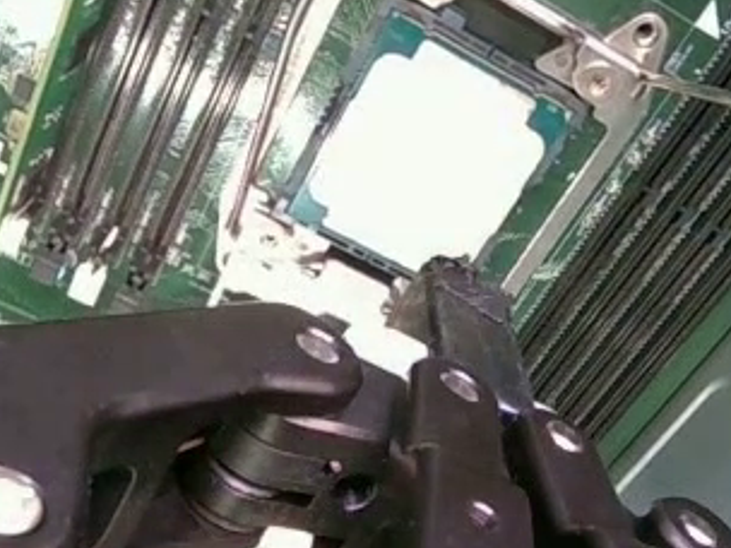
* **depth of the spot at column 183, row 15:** 210 millimeters.
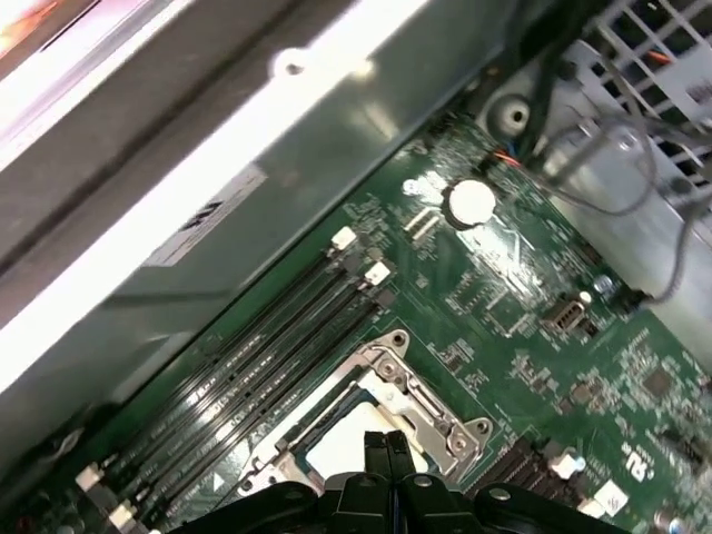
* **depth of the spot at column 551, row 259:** 205 millimeters.
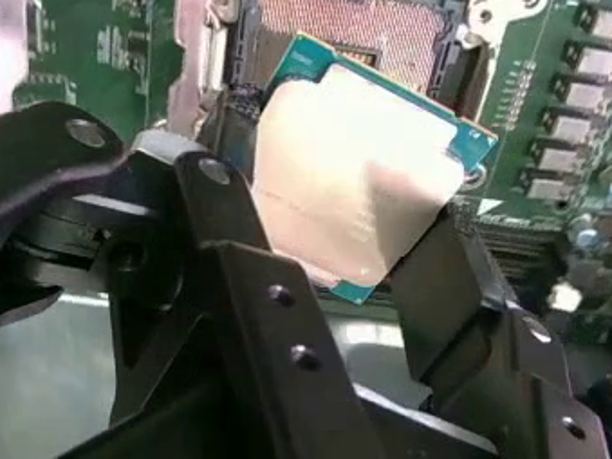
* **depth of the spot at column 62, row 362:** 221 millimeters.
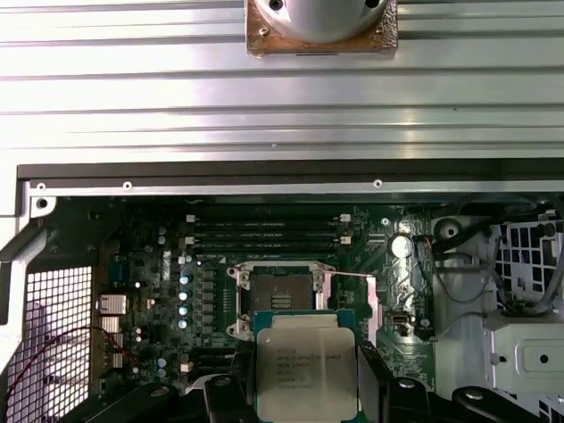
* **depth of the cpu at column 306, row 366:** 149 millimeters.
